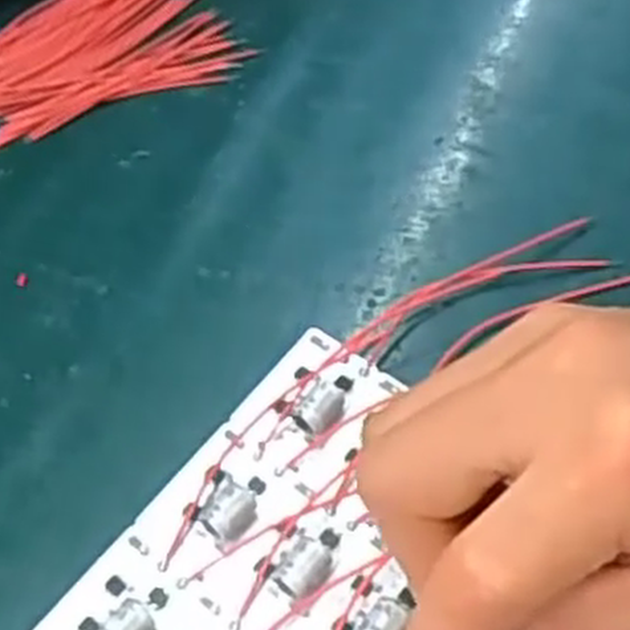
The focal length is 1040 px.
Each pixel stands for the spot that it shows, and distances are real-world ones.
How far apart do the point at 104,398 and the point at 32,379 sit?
0.024 meters

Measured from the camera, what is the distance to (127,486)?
0.967 feet

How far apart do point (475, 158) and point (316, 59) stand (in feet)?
0.253

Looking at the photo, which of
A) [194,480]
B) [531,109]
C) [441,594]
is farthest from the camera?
[531,109]

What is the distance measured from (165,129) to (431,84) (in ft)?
0.323

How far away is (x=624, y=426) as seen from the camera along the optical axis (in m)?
0.194

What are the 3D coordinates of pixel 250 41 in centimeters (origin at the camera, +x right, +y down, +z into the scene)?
(-2.5, -10.6, 39.8)

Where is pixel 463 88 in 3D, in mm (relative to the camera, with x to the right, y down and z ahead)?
(54, -82, 374)

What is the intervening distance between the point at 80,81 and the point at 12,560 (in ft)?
0.621

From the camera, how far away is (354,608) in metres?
0.270

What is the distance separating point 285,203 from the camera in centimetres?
35.2

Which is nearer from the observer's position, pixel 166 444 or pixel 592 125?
pixel 166 444

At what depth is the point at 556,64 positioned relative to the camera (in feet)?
1.242

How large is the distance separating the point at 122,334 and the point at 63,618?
0.090 meters

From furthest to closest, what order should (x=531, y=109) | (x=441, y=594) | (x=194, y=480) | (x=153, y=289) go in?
(x=531, y=109) → (x=153, y=289) → (x=194, y=480) → (x=441, y=594)

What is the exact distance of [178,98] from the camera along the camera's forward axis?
384 millimetres

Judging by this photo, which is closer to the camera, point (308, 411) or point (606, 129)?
point (308, 411)

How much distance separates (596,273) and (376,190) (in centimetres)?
7.7

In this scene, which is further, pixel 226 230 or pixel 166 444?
pixel 226 230

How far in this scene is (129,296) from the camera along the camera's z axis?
0.331 m

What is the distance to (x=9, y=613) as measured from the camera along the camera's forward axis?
273mm

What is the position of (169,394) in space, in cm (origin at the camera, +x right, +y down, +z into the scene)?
(-4.4, 2.4, 31.1)

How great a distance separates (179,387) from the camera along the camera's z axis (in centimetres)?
31.3
